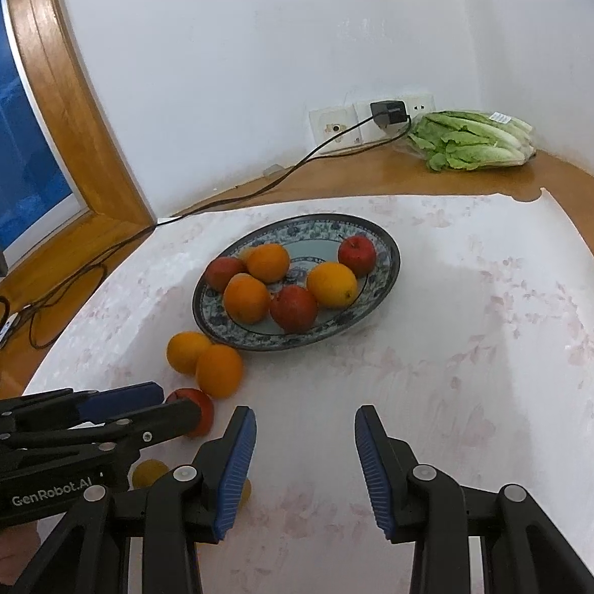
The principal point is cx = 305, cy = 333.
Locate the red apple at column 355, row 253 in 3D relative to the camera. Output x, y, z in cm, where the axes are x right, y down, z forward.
(3.7, -6.0, 22.5)
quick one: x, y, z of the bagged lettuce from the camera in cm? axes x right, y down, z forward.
(21.6, -28.7, 35.4)
